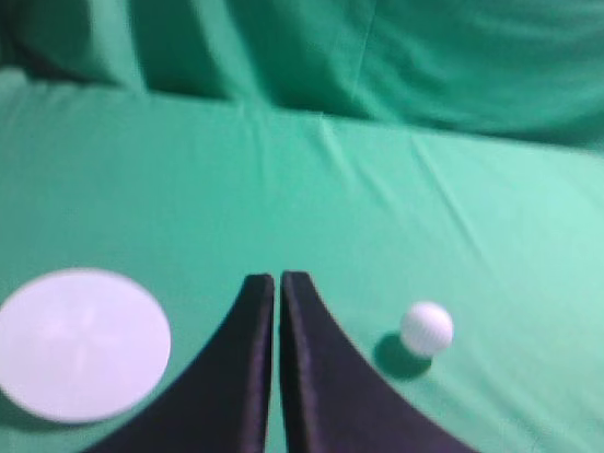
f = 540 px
<question>Aligning with the round white plate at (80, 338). Lateral correction? Vertical correction? Roughly is fine.</question>
<answer>134 mm to the left and 167 mm down</answer>
<question>Estimate the distance from the camera to the round white plate. Roughly is fine.</question>
<answer>About 372 mm</answer>
<question>Along the approach vector, what's the offset from the TCP to the white dimpled ball? Roughly is fine.</question>
<answer>About 238 mm</answer>
<question>left or right of the jaws: the white dimpled ball</question>
<answer>Right</answer>
<question>wrist cam: the white dimpled ball above or below the jaws' center line, how far
Roughly is fine.</question>
<answer>182 mm down</answer>
